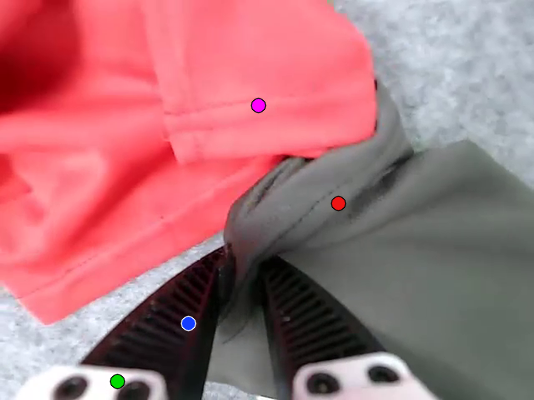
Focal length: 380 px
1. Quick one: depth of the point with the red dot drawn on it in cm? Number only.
12.3
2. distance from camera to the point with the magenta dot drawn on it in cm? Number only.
10.8
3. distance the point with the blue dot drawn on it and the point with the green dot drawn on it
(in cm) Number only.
2.4
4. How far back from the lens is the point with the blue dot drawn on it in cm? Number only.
9.3
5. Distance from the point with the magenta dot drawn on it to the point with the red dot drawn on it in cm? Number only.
4.2
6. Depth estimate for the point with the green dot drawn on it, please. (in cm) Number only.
7.1
